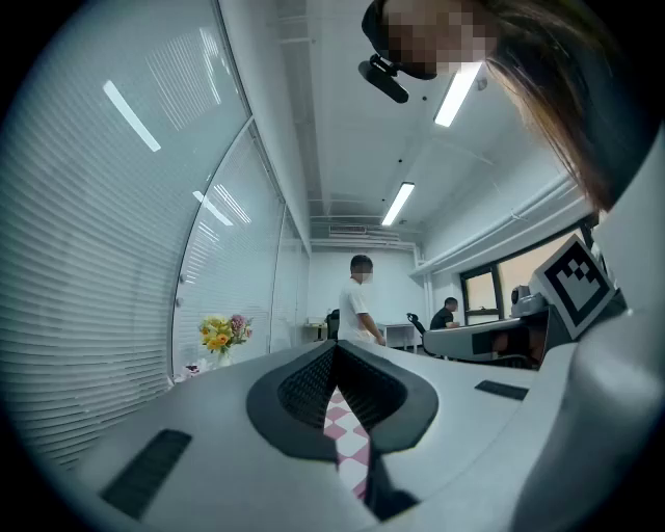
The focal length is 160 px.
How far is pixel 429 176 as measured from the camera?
7.611 feet

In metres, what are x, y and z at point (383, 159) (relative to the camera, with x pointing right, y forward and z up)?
(0.807, 2.206, 1.738)

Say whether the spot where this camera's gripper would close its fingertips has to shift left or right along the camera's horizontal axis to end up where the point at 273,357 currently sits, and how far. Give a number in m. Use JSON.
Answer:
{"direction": "left", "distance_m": 0.042}

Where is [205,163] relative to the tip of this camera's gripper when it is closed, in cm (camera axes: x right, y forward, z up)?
(-60.5, 41.7, 52.9)

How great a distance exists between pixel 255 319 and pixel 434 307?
3963mm

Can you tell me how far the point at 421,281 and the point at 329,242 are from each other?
2608mm

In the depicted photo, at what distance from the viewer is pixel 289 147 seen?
164.2 cm

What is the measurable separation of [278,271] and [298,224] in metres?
1.082

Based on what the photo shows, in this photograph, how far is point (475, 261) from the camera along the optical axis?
234.7 centimetres

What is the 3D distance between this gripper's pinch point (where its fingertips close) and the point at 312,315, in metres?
3.641

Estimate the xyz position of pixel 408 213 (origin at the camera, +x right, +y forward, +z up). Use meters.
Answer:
(1.734, 3.355, 1.226)

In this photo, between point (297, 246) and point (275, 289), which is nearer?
point (275, 289)

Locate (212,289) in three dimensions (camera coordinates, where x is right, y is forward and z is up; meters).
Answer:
(-0.628, 0.688, -0.120)

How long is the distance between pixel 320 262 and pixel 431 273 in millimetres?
2838

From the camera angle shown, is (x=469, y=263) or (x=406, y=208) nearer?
(x=469, y=263)

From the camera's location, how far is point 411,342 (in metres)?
3.491

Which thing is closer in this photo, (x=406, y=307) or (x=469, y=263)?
(x=469, y=263)

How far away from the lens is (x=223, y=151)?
62.9 cm

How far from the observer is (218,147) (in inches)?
22.90

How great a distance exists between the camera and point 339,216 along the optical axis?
3.422 metres

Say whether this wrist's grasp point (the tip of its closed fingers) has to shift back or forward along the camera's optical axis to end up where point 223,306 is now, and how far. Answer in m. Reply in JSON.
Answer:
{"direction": "forward", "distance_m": 0.669}

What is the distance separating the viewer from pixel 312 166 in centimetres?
239.2

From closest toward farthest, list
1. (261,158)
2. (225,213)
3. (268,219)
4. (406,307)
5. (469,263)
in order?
(225,213)
(261,158)
(268,219)
(469,263)
(406,307)

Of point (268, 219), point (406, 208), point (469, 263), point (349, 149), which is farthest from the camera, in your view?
point (406, 208)

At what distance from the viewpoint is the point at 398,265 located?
3.928 m

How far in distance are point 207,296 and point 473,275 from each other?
4.166 meters

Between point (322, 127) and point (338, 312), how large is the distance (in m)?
2.748
